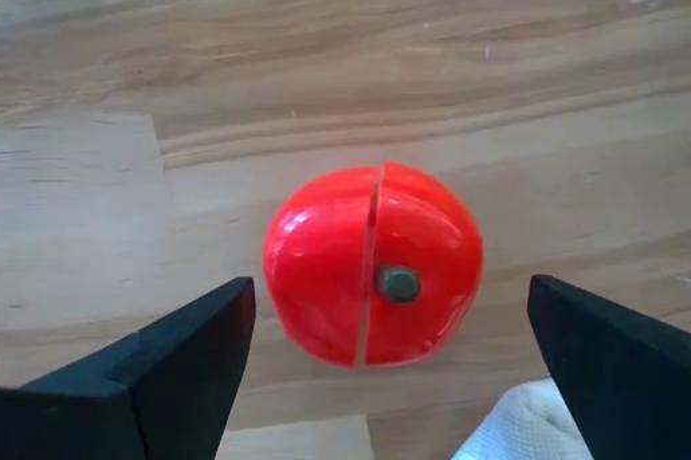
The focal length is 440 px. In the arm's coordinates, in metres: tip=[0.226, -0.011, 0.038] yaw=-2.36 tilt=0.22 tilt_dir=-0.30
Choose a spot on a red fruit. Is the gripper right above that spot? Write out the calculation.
Red fruit: pixel (372, 267)
Where the gripper would land: (394, 294)
Gap right in the picture: about -0.006 m
Gap up in the picture: about 0.007 m
Picture right, in the arm's axes = (cos(yaw), sin(yaw)) = (cos(-2.36), sin(-2.36)) = (-0.710, -0.704)
Picture up, in the arm's axes = (-sin(yaw), cos(yaw)) = (0.704, -0.710)
Move = gap right * picture right + gap up * picture up = -0.006 * (-0.710, -0.704) + 0.007 * (0.704, -0.710) = (0.009, -0.001) m
Goal = tip + move = (0.226, -0.011) + (0.009, -0.001) = (0.235, -0.012) m
Distance to move = sqrt(0.009^2 + (-0.001)^2) = 0.009 m
Lined up (within 0.02 m)? 0.009 < 0.02, so yes
